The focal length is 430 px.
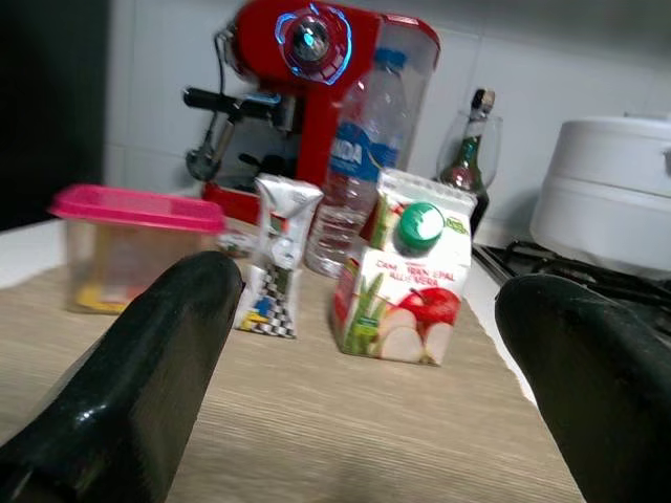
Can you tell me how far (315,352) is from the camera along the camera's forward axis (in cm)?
26.3

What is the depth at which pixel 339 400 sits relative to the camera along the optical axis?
0.219m

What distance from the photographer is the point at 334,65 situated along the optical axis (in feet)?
1.609

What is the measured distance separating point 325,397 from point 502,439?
92 millimetres

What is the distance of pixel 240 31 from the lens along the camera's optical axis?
0.491 meters

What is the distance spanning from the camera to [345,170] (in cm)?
38.6

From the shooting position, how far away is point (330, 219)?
1.331 ft

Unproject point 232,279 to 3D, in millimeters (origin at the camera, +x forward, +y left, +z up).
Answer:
(95, 23, -7)

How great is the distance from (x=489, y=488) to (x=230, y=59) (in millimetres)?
546

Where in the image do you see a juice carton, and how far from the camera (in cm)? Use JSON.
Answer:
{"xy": [404, 268], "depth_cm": 26.7}

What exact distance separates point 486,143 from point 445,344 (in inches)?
17.10

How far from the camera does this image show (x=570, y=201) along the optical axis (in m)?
0.529

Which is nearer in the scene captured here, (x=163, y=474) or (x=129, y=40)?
(x=163, y=474)

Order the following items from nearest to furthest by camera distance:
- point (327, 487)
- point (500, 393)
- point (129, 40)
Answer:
1. point (327, 487)
2. point (500, 393)
3. point (129, 40)

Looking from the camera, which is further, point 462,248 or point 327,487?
point 462,248

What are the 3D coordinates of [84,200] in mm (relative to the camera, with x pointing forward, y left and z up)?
(242, 144, 27)

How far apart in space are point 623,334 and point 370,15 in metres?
0.495

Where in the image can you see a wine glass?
(472, 141)

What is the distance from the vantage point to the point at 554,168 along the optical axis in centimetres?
56.7
